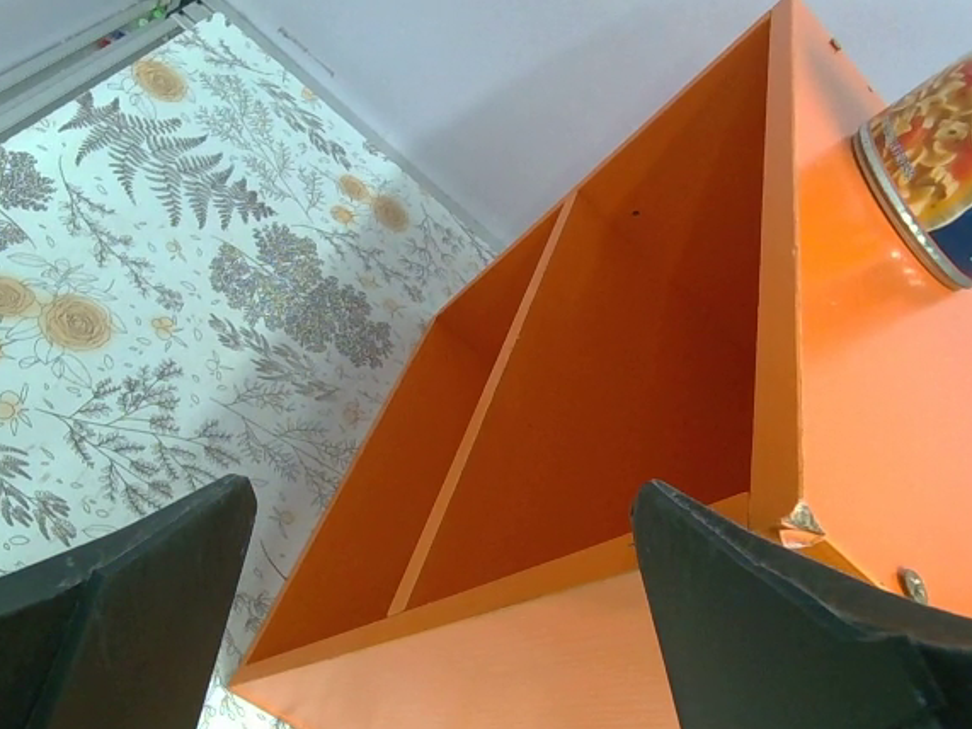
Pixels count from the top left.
sideways move to the blue can at pixel 943,149 = right: 18.7 cm
sensor-to-blue can at pixel 943,149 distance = 24.4 cm
